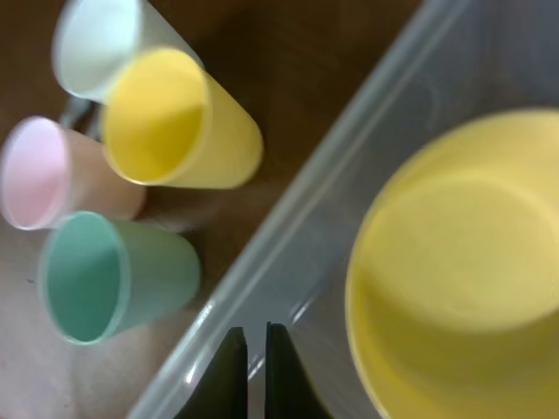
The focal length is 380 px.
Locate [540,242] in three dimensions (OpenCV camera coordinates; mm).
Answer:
(97, 12, 148)

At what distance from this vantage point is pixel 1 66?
428 mm

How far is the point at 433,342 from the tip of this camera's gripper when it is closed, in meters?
0.084

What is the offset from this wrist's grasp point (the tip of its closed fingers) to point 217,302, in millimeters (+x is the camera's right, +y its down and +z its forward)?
(-19, 6, 69)

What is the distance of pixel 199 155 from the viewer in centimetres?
19.6

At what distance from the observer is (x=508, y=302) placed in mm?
150

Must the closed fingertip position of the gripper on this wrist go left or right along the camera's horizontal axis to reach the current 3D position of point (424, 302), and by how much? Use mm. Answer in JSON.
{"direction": "right", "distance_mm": 63}

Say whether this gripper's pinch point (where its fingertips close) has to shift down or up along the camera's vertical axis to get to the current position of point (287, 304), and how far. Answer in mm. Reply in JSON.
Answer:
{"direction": "down", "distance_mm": 26}

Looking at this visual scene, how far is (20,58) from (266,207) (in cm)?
37.3

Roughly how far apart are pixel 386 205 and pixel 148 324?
227 millimetres

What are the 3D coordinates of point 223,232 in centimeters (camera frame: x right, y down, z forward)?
(-4.2, 1.7, 27.4)

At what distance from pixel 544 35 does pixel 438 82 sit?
53mm

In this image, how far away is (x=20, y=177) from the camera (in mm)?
265

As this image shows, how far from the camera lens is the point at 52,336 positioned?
13.39 inches

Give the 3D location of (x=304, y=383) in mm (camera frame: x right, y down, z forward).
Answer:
(4, 30, 66)

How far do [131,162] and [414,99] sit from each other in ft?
0.553

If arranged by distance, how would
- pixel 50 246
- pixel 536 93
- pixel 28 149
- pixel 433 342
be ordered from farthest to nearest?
pixel 28 149
pixel 50 246
pixel 536 93
pixel 433 342

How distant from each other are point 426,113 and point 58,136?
0.228 m

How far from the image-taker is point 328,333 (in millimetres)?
236

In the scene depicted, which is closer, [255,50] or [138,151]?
[138,151]

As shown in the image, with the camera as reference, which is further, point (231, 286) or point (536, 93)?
point (536, 93)

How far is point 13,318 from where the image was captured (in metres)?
0.368

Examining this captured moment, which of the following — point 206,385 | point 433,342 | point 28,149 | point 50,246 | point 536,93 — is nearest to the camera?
point 206,385

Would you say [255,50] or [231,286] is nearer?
[231,286]

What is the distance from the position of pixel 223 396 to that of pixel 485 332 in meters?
0.123

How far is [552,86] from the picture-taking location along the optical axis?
0.662 ft

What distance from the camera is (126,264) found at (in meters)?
0.201
